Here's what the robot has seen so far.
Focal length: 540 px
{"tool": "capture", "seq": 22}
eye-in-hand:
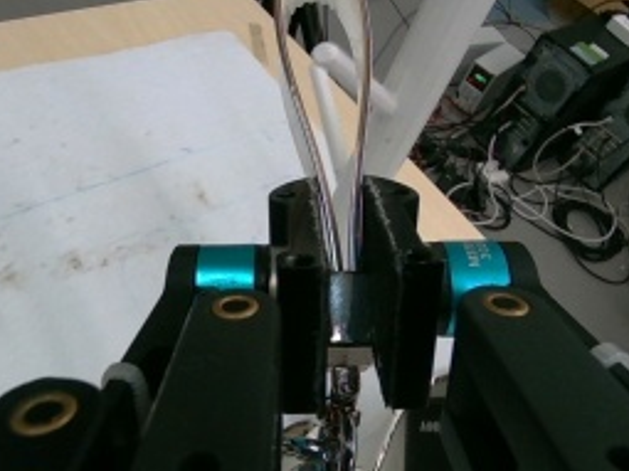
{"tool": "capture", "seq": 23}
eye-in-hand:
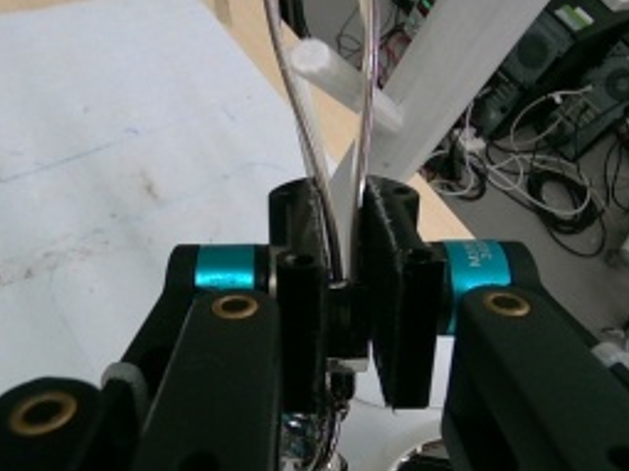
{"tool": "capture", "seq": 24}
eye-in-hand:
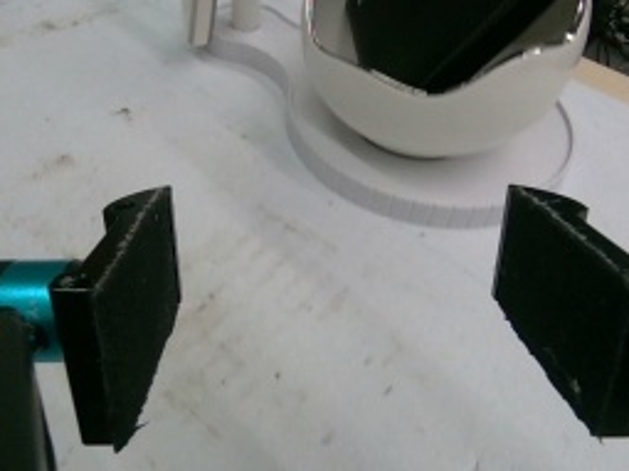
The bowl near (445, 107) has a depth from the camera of 23.2 centimetres.
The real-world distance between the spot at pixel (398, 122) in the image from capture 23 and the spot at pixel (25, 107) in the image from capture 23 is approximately 29.1 centimetres.
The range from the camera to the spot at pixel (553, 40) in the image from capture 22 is 134.5 centimetres.
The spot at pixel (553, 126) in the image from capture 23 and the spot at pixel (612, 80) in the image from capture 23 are 18.2 centimetres apart.
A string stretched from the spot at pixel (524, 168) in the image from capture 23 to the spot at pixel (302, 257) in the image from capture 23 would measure 152.2 centimetres.
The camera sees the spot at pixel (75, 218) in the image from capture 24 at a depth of 25.5 centimetres.
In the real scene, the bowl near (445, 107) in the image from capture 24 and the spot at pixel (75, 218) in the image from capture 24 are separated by 17.9 centimetres, point to point.
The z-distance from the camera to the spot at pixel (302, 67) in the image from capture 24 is 33.0 centimetres.
